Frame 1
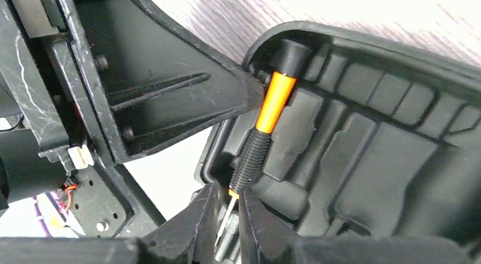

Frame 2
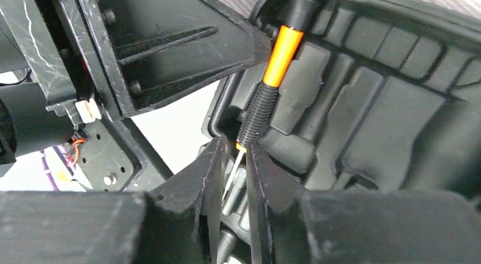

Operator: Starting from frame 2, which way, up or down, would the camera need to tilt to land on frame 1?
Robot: Up.
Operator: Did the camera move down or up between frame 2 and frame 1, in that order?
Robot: Up.
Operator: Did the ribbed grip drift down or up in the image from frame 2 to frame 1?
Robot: Down.
